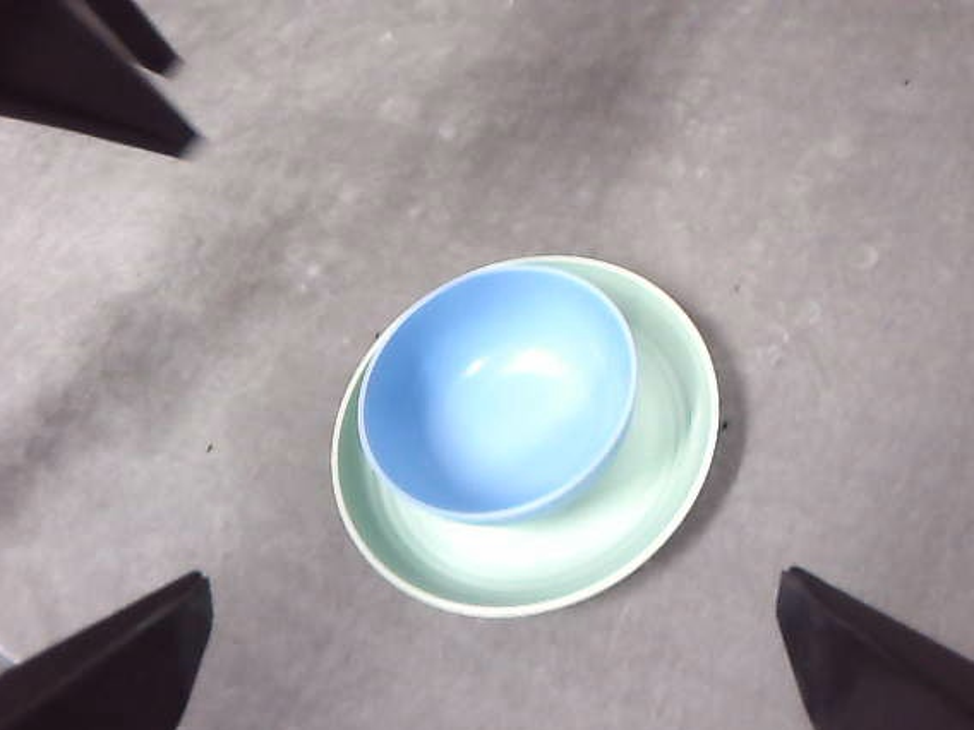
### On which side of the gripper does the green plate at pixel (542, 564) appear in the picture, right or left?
right

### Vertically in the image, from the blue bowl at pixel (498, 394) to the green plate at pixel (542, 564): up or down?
down

